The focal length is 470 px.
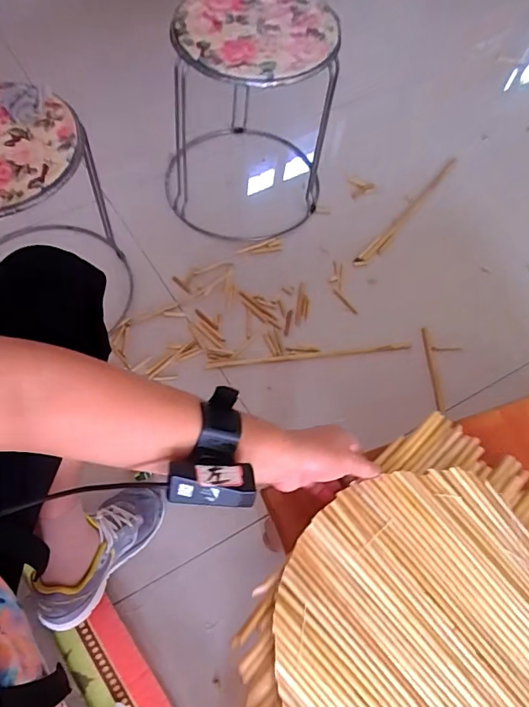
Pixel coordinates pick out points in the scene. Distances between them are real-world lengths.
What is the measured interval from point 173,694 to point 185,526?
0.25m

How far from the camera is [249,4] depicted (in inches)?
40.49

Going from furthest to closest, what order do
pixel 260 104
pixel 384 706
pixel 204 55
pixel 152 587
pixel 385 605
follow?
pixel 260 104 → pixel 204 55 → pixel 152 587 → pixel 385 605 → pixel 384 706

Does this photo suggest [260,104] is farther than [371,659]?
Yes

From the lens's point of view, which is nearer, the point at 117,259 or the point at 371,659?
the point at 371,659

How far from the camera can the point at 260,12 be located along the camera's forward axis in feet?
3.37

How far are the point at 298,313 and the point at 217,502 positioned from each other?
701 mm

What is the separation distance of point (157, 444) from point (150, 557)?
446mm

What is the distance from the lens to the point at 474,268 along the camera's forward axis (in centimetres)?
112.4

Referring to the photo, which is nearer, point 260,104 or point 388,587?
point 388,587

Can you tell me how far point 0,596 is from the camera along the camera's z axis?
1.188 ft

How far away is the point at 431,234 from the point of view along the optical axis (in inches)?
45.60

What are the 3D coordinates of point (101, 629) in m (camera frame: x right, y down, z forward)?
(-0.246, 0.416, 0.614)

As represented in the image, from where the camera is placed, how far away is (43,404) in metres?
0.31

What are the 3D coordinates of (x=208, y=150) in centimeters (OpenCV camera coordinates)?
(-17.5, -55.5, 147.1)

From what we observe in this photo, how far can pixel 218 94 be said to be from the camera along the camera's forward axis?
4.091 feet

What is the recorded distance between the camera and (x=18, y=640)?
1.114 feet

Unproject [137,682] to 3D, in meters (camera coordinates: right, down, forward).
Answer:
(-0.186, 0.481, 0.587)

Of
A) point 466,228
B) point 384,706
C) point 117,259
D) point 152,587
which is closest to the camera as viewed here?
point 384,706

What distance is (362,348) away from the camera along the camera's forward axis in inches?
38.69

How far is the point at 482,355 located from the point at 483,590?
619mm

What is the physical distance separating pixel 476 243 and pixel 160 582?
3.244ft

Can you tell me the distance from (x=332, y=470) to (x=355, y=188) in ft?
3.19
